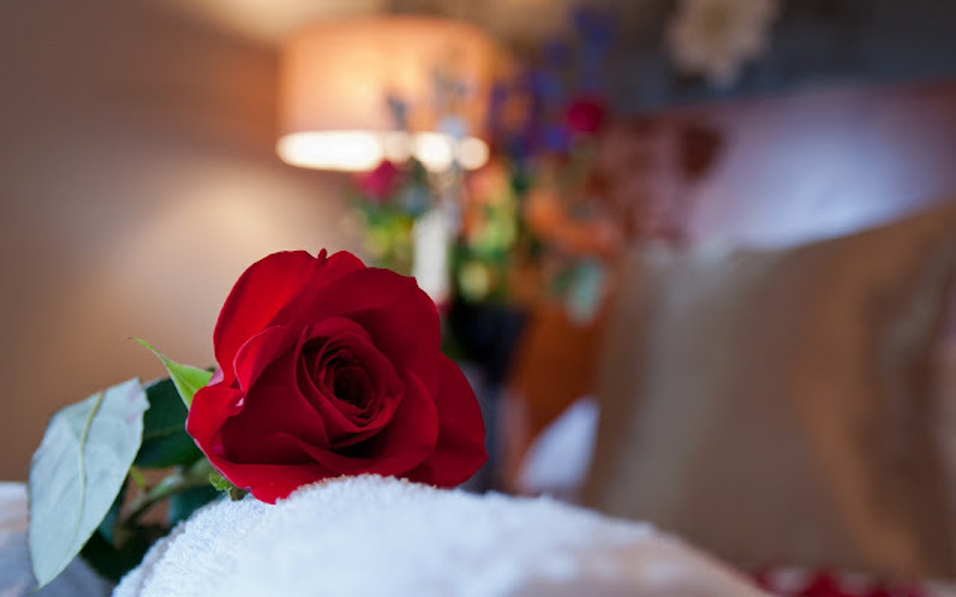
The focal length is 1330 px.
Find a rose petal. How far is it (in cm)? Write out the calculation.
Location: (383, 317)
Edges: (323, 288), (439, 345)
Size in pixels = √((439 − 323)² + (345 − 288)²) = 129 px
Real size ≈ 4.2 cm
Distance from the camera = focal length × real size ÷ size in pixels = 1330 × 4.2 ÷ 129 = 43.3 cm
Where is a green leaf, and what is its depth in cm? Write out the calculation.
Location: (81, 473)
Edges: (35, 575), (130, 379)
Size in pixels = √((130 − 35)² + (575 − 379)²) = 218 px
Real size ≈ 7.2 cm
Distance from the camera = focal length × real size ÷ size in pixels = 1330 × 7.2 ÷ 218 = 43.9 cm
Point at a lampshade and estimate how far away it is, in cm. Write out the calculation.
Location: (374, 75)
Edges: (280, 103), (490, 81)
Size in pixels = √((490 − 280)² + (103 − 81)²) = 211 px
Real size ≈ 31.3 cm
Distance from the camera = focal length × real size ÷ size in pixels = 1330 × 31.3 ÷ 211 = 197.3 cm
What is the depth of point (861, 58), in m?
2.10
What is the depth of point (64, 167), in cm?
148.0
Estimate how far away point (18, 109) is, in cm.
141.2
